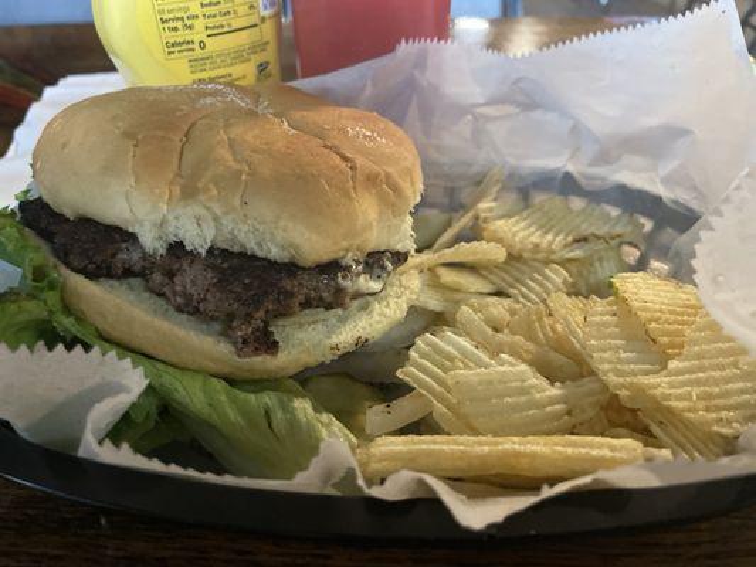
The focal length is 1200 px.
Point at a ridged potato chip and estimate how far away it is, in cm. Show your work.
Pixel: (499, 455)
Endpoints: (358, 455), (667, 455)
Size in pixels = 667 - 358 = 309 px
True size ≈ 7.5 cm
Depth = focal length * true size / size in pixels = 1200 * 7.5 / 309 = 29.1 cm
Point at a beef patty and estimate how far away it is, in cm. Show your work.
Pixel: (210, 275)
Endpoints: (23, 221), (380, 287)
Size in pixels = sqrt((380 - 23)^2 + (287 - 221)^2) = 363 px
True size ≈ 9.9 cm
Depth = focal length * true size / size in pixels = 1200 * 9.9 / 363 = 32.7 cm
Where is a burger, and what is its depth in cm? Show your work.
Pixel: (227, 224)
Endpoints: (23, 201), (412, 250)
Size in pixels = sqrt((412 - 23)^2 + (250 - 201)^2) = 392 px
True size ≈ 10.8 cm
Depth = focal length * true size / size in pixels = 1200 * 10.8 / 392 = 33.1 cm
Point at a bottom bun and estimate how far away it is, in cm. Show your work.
Pixel: (207, 340)
Endpoints: (68, 306), (400, 321)
Size in pixels = sqrt((400 - 68)^2 + (321 - 306)^2) = 332 px
True size ≈ 9.2 cm
Depth = focal length * true size / size in pixels = 1200 * 9.2 / 332 = 33.3 cm
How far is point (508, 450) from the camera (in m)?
0.290
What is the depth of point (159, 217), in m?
0.327
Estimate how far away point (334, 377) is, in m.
0.361
